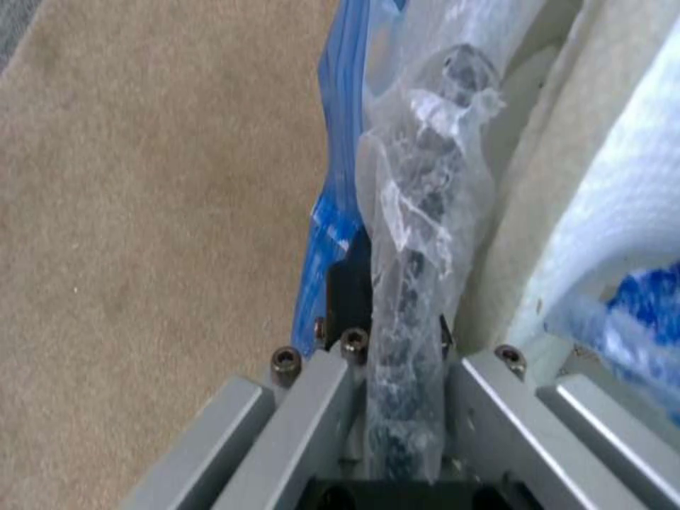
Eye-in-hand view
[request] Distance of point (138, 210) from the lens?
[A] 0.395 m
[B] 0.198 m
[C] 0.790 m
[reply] A
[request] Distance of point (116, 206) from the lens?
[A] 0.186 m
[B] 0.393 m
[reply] B
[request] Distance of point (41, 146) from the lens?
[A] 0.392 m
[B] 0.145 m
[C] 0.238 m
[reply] A
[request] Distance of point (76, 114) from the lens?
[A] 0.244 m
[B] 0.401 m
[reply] B
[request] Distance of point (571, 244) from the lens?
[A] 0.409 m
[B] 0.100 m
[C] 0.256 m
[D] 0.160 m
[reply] B
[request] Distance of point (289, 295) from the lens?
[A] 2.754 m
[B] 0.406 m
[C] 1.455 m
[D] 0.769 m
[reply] B
